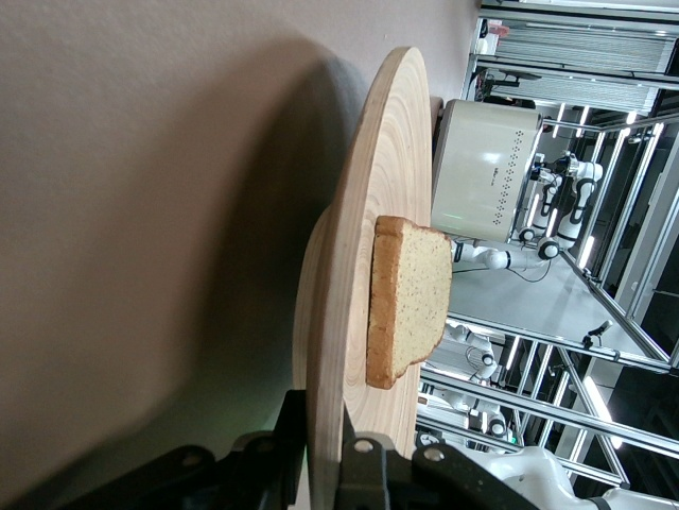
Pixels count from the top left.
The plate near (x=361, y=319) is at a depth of 181mm.
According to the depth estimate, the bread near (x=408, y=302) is 196mm from the camera.
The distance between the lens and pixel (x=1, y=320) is 74mm.
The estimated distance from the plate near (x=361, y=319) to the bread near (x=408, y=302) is 29mm.
